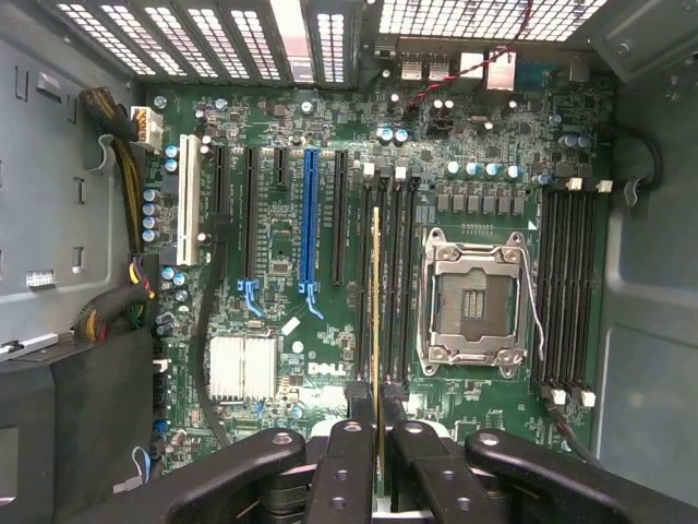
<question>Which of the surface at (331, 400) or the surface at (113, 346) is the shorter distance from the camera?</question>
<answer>surface at (113, 346)</answer>
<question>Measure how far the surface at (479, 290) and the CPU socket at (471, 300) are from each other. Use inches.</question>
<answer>0.3</answer>
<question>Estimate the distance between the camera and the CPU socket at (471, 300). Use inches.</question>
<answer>11.7</answer>
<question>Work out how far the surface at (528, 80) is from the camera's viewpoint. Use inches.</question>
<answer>11.4</answer>
